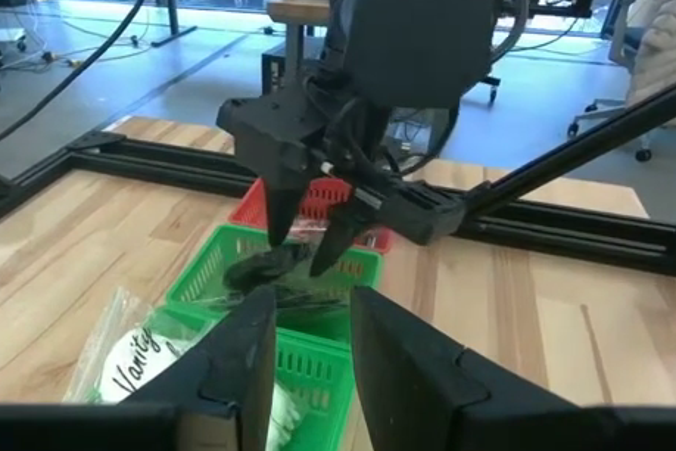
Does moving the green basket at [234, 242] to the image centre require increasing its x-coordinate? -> Yes
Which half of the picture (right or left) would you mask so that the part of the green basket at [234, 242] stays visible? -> Right
